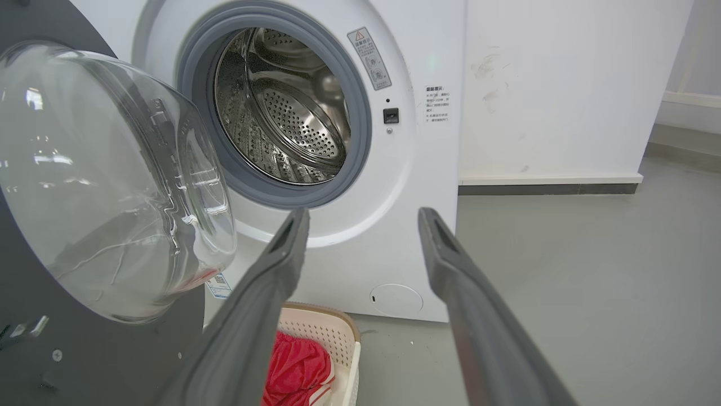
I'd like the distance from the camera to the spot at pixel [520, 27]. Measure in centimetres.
about 77.2 centimeters

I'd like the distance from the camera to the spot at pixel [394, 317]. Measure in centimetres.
about 63.9 centimeters

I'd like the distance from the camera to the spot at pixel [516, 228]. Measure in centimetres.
about 88.2 centimeters

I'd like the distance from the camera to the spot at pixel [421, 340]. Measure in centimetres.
about 61.8 centimeters

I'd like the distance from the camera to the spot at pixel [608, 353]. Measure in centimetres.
about 52.9 centimeters

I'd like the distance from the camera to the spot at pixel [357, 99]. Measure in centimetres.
about 41.3 centimeters

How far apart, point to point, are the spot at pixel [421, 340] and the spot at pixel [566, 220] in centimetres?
about 64.2 centimeters

